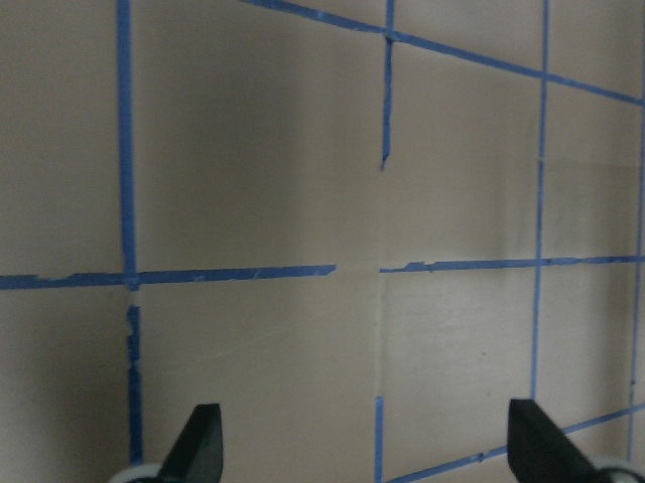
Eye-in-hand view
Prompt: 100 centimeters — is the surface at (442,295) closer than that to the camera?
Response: yep

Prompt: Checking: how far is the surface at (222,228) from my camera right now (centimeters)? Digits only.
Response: 39.9

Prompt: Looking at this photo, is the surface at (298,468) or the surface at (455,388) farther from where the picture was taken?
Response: surface at (455,388)

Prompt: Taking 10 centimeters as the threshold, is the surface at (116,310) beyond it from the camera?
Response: yep

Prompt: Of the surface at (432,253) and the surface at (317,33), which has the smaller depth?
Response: surface at (317,33)

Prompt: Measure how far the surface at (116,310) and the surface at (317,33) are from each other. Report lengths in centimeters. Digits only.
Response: 29.7

